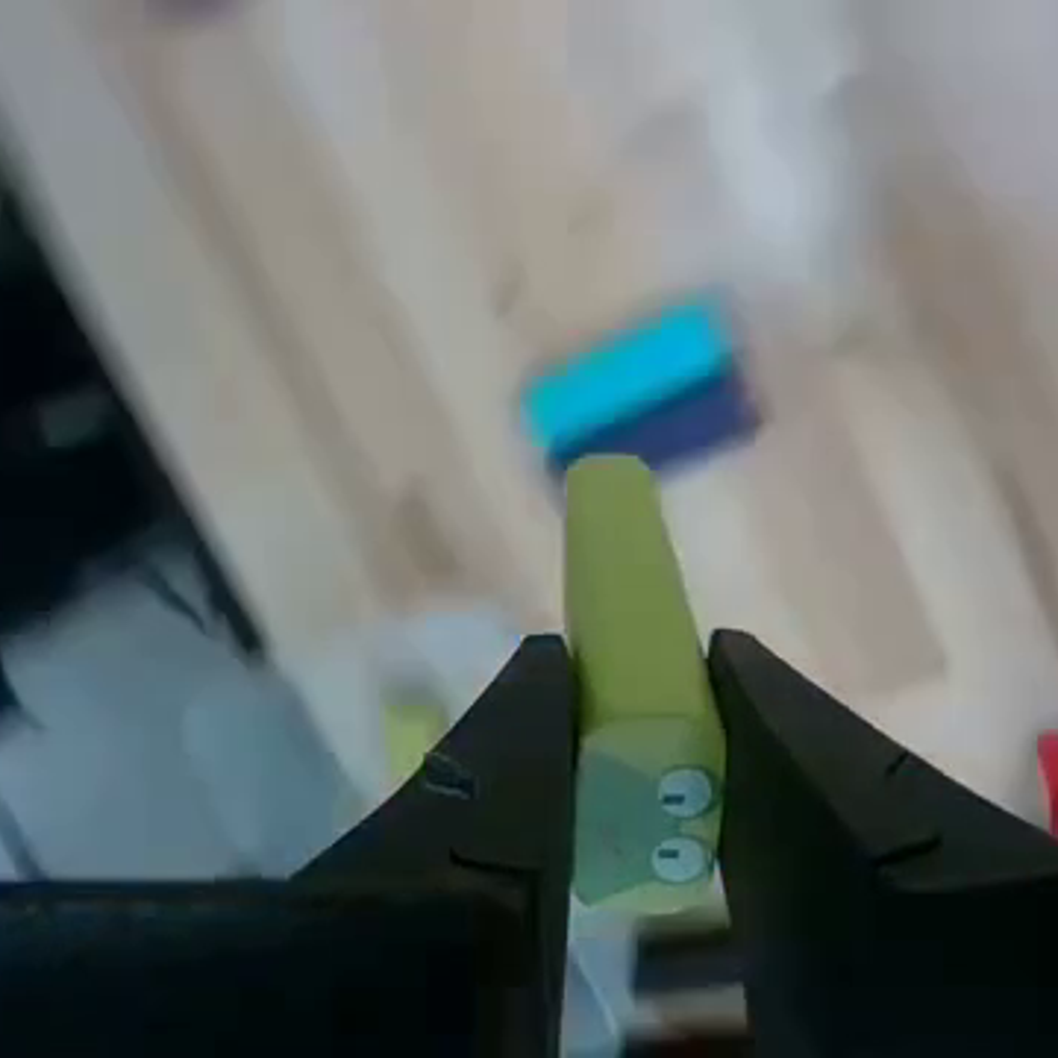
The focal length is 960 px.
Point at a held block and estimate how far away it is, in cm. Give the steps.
Location: (639, 706)
Edge pixels: (581, 685), (710, 682)
Size in the image = √((710 − 581)² + (685 − 682)²) = 129 px
Physical size ≈ 1.3 cm
Depth = focal length × physical size ÷ size in the image = 960 × 1.3 ÷ 129 = 9.7 cm
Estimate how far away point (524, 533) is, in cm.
37.7
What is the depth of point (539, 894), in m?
0.058
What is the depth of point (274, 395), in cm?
39.8
